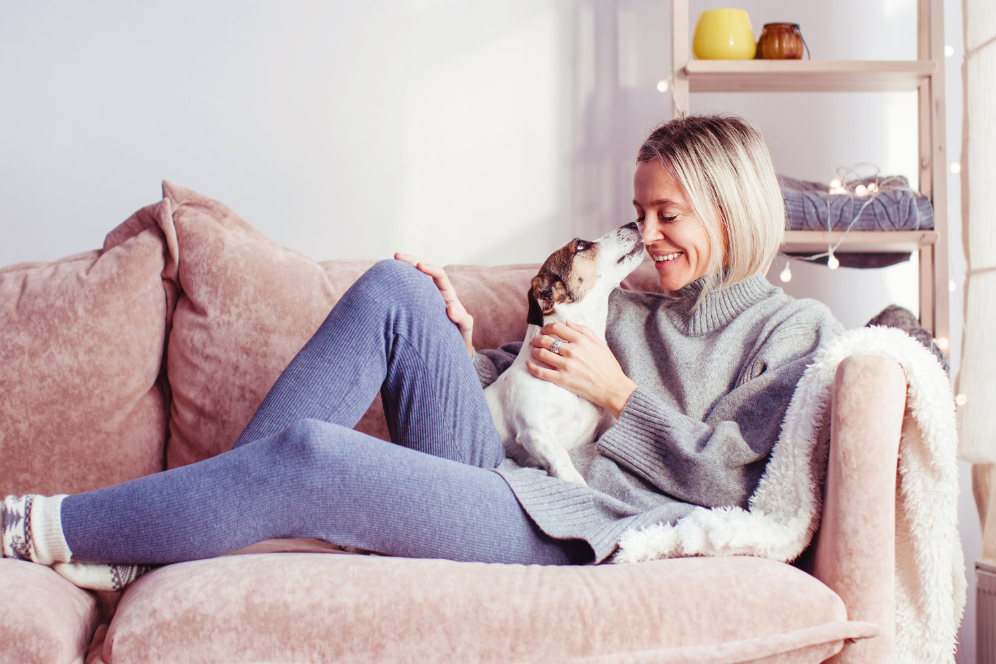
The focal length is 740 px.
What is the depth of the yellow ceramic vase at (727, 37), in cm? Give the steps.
Endpoints: (692, 42), (755, 42)
Real size ≈ 17.3 cm
Size in pixels = 755 - 692 = 63 px
Depth = focal length × real size / size in pixels = 740 × 17.3 / 63 = 203.2 cm
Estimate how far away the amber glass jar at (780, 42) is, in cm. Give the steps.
Endpoints: (756, 44), (804, 44)
Real size ≈ 13.0 cm
Size in pixels = 804 - 756 = 48 px
Depth = focal length × real size / size in pixels = 740 × 13.0 / 48 = 200.4 cm
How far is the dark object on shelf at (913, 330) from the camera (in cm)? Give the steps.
Endpoints: (869, 321), (949, 369)
Real size ≈ 24.3 cm
Size in pixels = √((949 - 869)² + (369 - 321)²) = 93 px
Depth = focal length × real size / size in pixels = 740 × 24.3 / 93 = 193.4 cm
